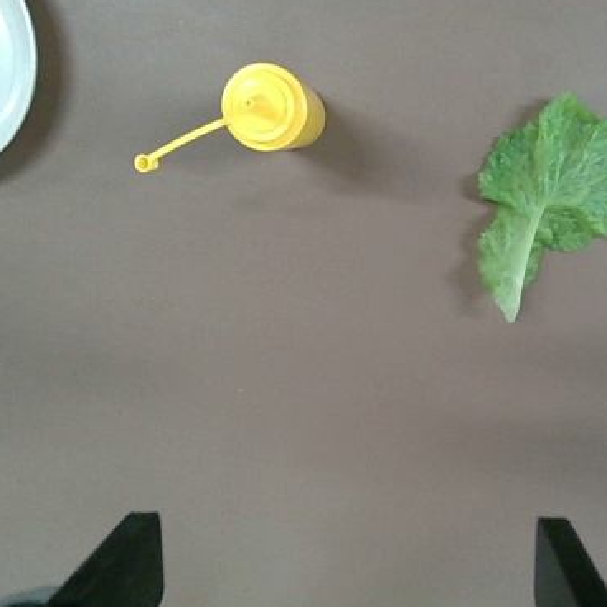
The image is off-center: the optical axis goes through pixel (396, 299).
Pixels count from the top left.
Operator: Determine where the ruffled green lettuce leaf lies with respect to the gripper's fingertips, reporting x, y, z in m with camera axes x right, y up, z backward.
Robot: [0.132, 0.139, -0.324]
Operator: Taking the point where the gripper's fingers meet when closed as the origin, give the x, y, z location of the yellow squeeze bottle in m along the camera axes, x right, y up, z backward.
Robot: [-0.057, 0.163, -0.183]
